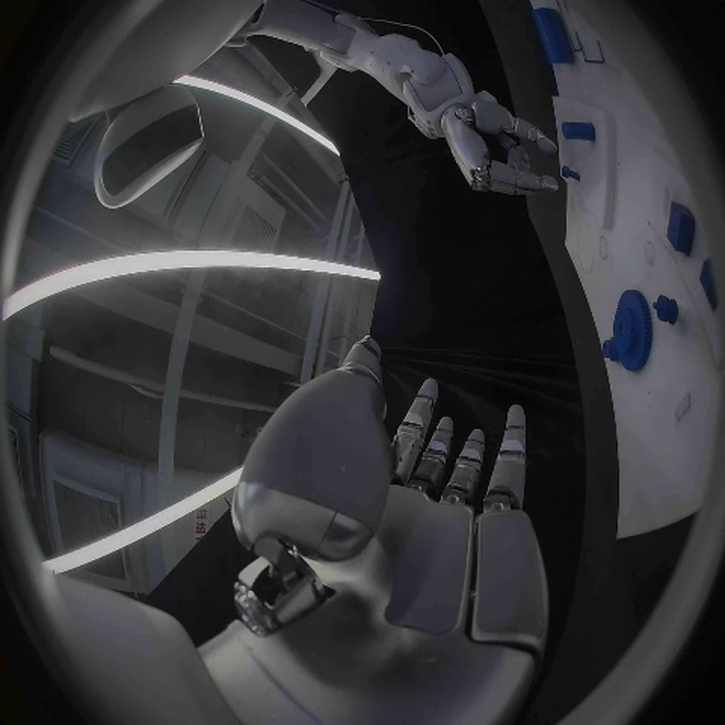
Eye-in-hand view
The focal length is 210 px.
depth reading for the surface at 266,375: 6.6 ft
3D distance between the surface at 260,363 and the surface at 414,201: 6.0 ft
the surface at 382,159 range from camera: 3.9 ft
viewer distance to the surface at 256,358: 6.3 ft
